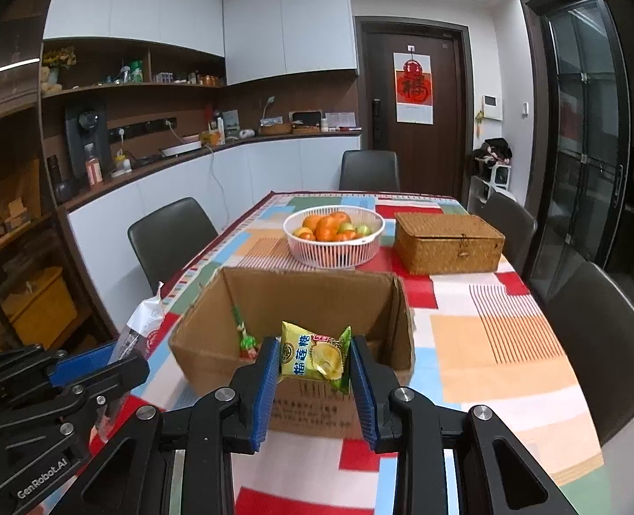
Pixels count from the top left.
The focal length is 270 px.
Question: Find the distance between the spot at pixel (343, 311) and the camera. (Unit: cm)
Answer: 34.8 cm

Question: How far into the scene is the spot at pixel (123, 346), counting from the camera, in cm?
Answer: 11.9 cm

Question: Let me check the distance from the spot at pixel (411, 487) to the spot at pixel (343, 311). (Unit: cm)
Answer: 30.9 cm

Question: Which is at less depth: the spot at pixel (115, 144) or the spot at pixel (113, 234)?
Answer: The spot at pixel (113, 234)

Question: depth from camera for the spot at pixel (411, 487)
(Unit: cm)
Answer: 4.0 cm

Question: From the camera's point of view, which is nearer: the spot at pixel (401, 136) or the spot at pixel (418, 310)?
Answer: The spot at pixel (418, 310)

